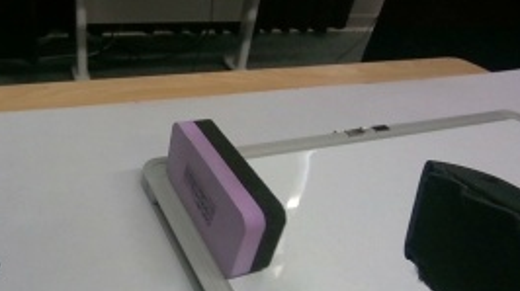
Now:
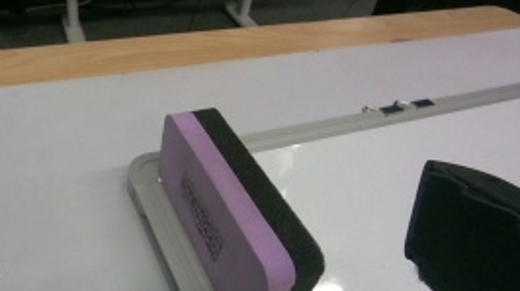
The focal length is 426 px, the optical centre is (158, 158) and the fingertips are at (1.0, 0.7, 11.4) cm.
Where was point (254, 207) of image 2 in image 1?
[237, 181]
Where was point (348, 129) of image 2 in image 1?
[319, 145]
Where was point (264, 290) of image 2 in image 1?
[243, 234]
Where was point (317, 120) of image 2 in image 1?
[295, 139]
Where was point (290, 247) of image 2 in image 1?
[262, 204]
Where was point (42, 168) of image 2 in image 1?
[72, 170]
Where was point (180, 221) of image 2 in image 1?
[183, 204]
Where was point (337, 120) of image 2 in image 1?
[311, 138]
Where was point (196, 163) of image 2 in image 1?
[195, 153]
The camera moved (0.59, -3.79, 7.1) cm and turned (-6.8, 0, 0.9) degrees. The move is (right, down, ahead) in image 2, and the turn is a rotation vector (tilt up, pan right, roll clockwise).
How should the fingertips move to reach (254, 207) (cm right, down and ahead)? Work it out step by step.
Match in image 1: (237, 181)
Lens distortion: small
Without the rotation = (237, 181) rotated by (6.8, 0, -0.9) degrees = (237, 129)
Shift in y = 129 - 207 = -78 px
Pixels from centre = 129 - 158 = -29 px
Depth = (focal length * move down - pixels from centre * move ahead) / shift = (426 * (-3.79) - (-29) * 7.1) / (-78) = (-1614.54 - (-205.9)) / (-78) = -1408.64 / (-78) = 18.1 cm
Right of the camera = (x - centre x) * depth / focal length = (254 - 158) * 18.1 / 426 = 4.1 cm
Down from the camera = (y - centre y) * depth / focal length = (207 - 158) * 18.1 / 426 = 2.1 cm
From the fingertips = (right, down, depth) - fingertips = (4.1, 2.1, 18.1) - (1.0, 0.7, 11.4) = (3.1, 1.4, 6.7) cm
Would closing now pinch that exact spot? no
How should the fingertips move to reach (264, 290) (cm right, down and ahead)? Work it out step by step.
Match in image 1: (243, 234)
Lens distortion: small
Without the rotation = (243, 234) rotated by (6.8, 0, -0.9) degrees = (243, 181)
Shift in y = 181 - 290 = -109 px
Pixels from centre = 181 - 158 = 23 px
Depth = (focal length * move down - pixels from centre * move ahead) / shift = (426 * (-3.79) - 23 * 7.1) / (-109) = (-1614.54 - 163.3) / (-109) = -1777.84 / (-109) = 16.3 cm
Right of the camera = (x - centre x) * depth / focal length = (264 - 158) * 16.3 / 426 = 4.1 cm
Down from the camera = (y - centre y) * depth / focal length = (290 - 158) * 16.3 / 426 = 5.1 cm
From the fingertips = (right, down, depth) - fingertips = (4.1, 5.1, 16.3) - (1.0, 0.7, 11.4) = (3.1, 4.4, 4.9) cm
Would closing now pinch that exact spot? no
